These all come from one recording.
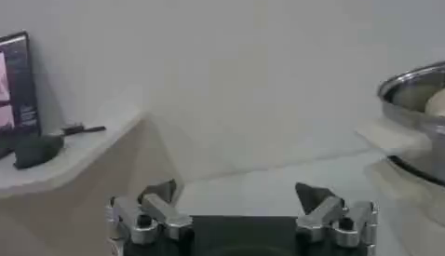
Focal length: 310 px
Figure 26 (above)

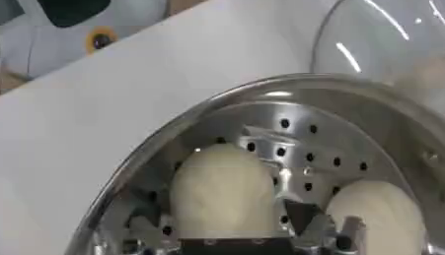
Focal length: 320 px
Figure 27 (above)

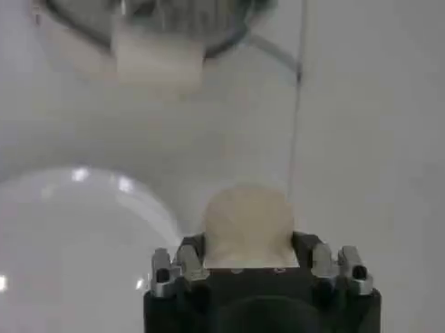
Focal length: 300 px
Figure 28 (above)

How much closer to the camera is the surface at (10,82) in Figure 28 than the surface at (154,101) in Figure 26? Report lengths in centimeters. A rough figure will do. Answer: 36
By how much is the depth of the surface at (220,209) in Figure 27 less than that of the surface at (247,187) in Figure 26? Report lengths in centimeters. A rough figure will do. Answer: 51
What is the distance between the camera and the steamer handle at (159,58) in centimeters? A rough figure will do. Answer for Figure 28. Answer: 27
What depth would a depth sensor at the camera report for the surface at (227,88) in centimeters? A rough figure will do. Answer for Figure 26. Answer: 72
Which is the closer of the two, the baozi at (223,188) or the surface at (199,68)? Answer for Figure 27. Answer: baozi at (223,188)
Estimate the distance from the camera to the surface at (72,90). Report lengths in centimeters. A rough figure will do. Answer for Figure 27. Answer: 36
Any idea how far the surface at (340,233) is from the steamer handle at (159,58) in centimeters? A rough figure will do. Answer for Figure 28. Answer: 51
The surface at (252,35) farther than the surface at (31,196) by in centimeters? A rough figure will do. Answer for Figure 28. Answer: 17
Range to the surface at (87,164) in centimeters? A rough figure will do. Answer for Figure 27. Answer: 36
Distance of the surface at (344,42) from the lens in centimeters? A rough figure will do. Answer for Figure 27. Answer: 45
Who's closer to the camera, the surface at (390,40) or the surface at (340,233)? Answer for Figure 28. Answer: surface at (340,233)
